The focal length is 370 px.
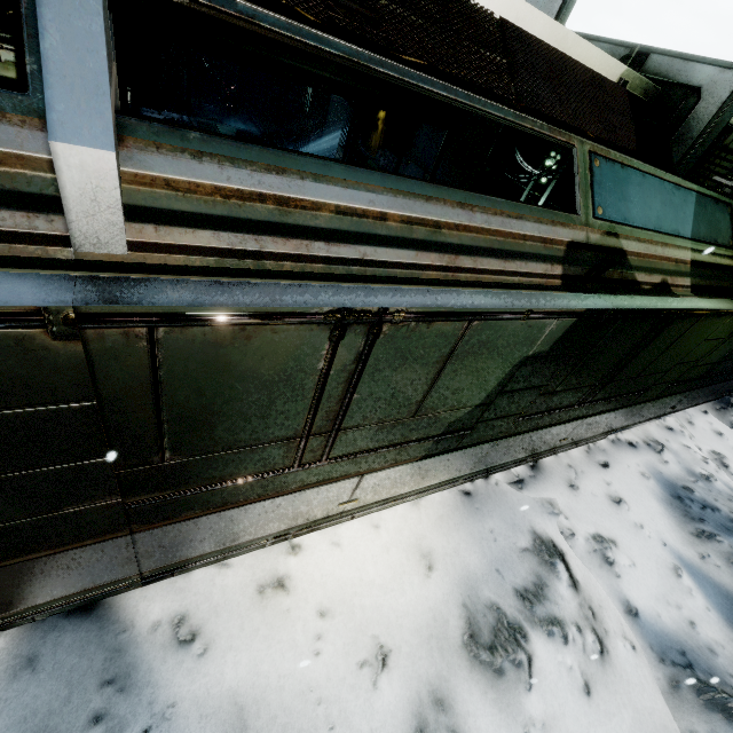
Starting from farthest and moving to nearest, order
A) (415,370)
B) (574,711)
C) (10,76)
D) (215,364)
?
1. (10,76)
2. (574,711)
3. (415,370)
4. (215,364)

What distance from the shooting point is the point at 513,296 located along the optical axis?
102 inches

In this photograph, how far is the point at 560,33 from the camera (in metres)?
4.41

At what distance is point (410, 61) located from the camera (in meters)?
3.02

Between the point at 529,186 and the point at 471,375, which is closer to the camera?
the point at 471,375

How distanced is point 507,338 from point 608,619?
13.4 ft

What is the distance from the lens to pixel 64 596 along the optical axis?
2.68m

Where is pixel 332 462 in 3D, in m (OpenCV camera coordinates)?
(-0.27, 0.76, 2.93)

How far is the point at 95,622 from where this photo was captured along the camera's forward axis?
2877 mm

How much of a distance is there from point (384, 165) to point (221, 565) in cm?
1219

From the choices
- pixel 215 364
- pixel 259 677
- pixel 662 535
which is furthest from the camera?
pixel 662 535

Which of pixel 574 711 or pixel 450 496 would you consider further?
pixel 450 496

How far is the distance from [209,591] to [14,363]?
2.76m

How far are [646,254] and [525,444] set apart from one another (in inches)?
100

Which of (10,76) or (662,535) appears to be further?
(10,76)

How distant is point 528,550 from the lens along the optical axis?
452 centimetres

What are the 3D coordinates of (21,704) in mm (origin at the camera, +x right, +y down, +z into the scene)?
(-2335, 2289, 2479)

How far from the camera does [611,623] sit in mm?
4348

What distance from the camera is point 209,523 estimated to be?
281 cm

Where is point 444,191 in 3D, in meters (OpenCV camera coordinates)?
(0.51, -1.14, 2.39)

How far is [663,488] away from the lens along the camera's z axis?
6258 millimetres

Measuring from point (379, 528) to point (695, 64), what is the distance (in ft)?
25.2

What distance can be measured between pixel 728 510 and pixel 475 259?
7111mm
